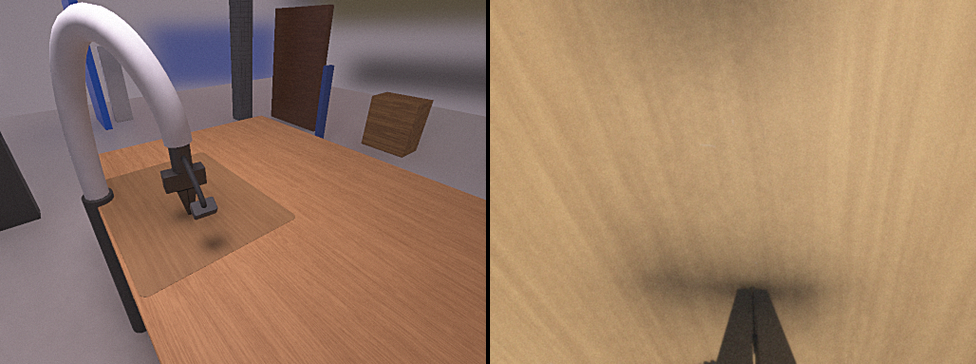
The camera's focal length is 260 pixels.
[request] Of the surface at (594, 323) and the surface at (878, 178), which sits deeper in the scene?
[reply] the surface at (594, 323)
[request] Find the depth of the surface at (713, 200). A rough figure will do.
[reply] 111 mm
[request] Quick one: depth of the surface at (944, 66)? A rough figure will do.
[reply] 81 mm
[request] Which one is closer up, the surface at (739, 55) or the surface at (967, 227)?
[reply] the surface at (739, 55)
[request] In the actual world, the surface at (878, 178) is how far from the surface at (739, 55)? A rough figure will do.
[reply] 71 mm
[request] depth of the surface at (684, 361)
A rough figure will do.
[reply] 181 mm
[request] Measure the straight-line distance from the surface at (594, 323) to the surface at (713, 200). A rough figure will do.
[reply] 125 mm
